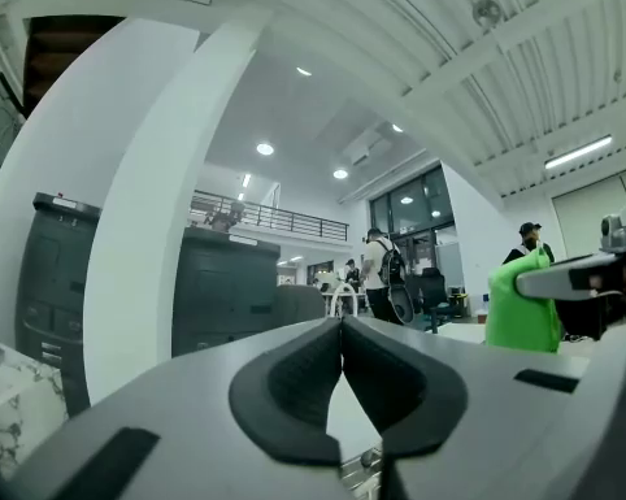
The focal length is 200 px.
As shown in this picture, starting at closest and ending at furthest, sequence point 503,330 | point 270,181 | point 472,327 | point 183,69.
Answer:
1. point 503,330
2. point 183,69
3. point 472,327
4. point 270,181

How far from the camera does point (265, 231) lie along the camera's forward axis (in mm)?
6191

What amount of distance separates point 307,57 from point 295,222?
19.004ft

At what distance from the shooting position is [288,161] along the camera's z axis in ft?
19.32

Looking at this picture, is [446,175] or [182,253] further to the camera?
[446,175]

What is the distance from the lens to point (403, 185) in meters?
5.86

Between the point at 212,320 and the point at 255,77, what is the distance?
458.8 centimetres

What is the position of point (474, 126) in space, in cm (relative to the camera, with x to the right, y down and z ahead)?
(191.9, -144.5, 156.9)

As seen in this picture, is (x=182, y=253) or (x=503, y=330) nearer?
(x=503, y=330)

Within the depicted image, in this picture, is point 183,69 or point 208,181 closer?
point 183,69

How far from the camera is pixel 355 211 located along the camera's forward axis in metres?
7.51

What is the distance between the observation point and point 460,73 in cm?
92.0

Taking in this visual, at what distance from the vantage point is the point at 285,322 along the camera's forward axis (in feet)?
3.93

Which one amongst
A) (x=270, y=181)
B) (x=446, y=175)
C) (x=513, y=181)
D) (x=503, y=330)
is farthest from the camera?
(x=270, y=181)

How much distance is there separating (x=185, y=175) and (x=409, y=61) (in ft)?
6.13

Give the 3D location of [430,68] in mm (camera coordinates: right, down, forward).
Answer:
(982, -1559, 1058)

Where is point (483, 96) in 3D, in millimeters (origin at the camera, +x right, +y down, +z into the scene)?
(1712, -1528, 1154)

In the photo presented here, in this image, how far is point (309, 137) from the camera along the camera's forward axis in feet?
15.85

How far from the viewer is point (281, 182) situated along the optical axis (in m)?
6.70

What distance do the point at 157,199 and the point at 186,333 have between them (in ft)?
1.69

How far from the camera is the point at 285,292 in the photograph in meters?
1.19

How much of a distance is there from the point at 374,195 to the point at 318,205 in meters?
2.14

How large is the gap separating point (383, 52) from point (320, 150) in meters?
4.49
